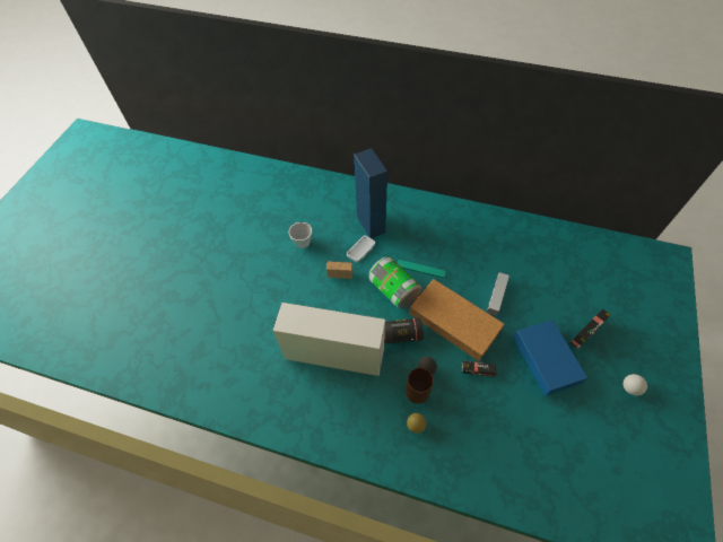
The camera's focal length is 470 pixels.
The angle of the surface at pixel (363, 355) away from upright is 0 deg.
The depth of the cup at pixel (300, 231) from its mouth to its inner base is 4.5 cm.
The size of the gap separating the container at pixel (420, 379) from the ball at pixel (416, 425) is 2.6 cm.
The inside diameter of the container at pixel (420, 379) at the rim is 4.9 cm.
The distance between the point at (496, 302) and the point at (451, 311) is 11.3 cm.
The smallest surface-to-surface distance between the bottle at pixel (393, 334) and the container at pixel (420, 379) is 8.3 cm.
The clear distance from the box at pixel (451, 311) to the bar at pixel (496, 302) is 2.1 cm.
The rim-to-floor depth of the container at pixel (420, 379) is 6.8 cm.
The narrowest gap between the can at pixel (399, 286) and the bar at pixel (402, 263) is 2.3 cm.
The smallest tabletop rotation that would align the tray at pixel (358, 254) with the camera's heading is 41 deg.
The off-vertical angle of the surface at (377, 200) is 0 deg.
